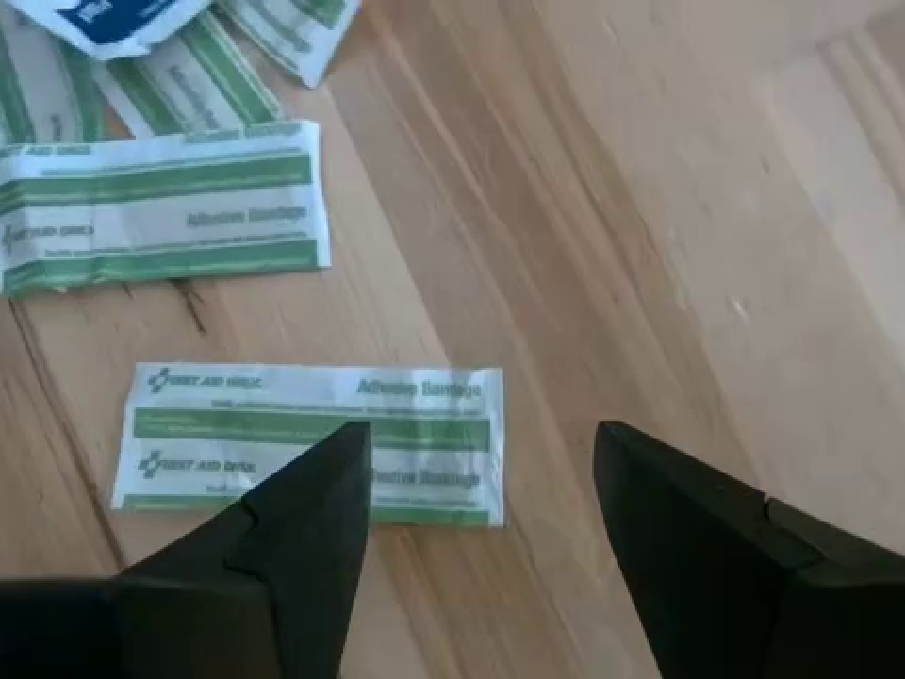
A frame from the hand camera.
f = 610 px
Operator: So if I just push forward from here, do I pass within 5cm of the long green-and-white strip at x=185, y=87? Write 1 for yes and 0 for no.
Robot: 0
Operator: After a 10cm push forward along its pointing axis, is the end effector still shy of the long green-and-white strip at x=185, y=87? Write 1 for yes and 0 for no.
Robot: 0
